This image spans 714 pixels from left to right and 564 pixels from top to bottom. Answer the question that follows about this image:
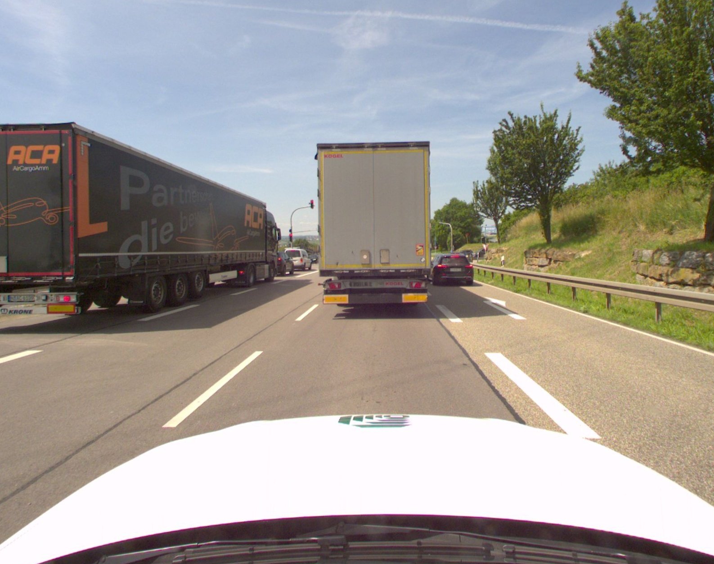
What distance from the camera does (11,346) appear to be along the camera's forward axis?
762cm

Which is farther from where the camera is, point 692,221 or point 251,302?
point 692,221

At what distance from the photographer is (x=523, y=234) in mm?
31581

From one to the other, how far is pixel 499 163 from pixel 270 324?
16.1 meters

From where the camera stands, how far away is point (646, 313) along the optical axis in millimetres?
10455

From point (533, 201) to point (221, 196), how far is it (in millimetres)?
15902

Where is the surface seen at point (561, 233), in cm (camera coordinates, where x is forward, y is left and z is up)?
(2435, -1163, 274)

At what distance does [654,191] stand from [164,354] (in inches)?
759

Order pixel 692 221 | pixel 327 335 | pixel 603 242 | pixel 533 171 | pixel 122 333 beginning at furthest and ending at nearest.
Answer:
pixel 533 171 > pixel 603 242 > pixel 692 221 > pixel 122 333 > pixel 327 335

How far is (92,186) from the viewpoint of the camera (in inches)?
337

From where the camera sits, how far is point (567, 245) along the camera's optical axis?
2104 centimetres

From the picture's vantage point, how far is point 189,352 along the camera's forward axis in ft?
22.8

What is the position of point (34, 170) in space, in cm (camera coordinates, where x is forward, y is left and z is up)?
(826, 608, 210)

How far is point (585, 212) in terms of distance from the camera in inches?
919

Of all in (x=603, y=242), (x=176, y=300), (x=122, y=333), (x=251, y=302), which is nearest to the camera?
(x=122, y=333)

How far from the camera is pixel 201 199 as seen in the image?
45.7ft

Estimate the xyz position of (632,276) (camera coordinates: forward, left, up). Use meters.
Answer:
(14.13, -9.05, 0.20)

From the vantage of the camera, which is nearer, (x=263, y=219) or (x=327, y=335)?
(x=327, y=335)

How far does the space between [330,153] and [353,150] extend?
531mm

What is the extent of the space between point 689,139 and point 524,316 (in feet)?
17.2

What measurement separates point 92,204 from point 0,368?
3.54 meters

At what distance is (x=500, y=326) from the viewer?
8.93 m
